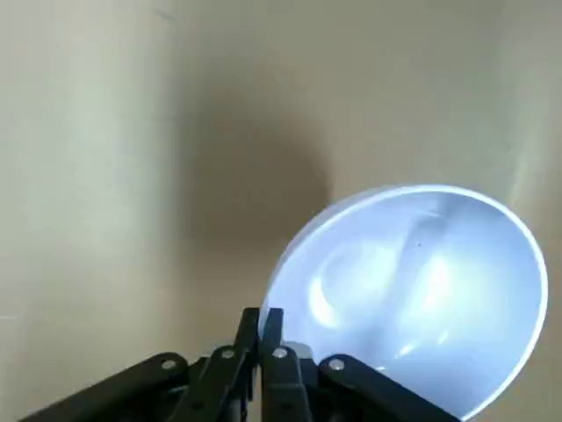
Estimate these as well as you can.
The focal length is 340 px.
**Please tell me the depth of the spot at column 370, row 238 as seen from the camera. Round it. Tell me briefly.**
Roughly 17cm from the viewpoint.

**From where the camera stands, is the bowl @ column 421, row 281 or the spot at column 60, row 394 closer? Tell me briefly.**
The bowl @ column 421, row 281, by the look of it.

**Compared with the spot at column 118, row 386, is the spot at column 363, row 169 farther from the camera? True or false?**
True.

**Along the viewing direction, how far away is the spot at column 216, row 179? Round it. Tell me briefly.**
24cm, roughly.

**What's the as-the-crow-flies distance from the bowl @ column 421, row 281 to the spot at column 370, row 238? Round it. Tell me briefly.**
Straight line: 4cm.

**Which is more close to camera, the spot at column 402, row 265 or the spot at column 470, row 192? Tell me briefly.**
Closer: the spot at column 470, row 192

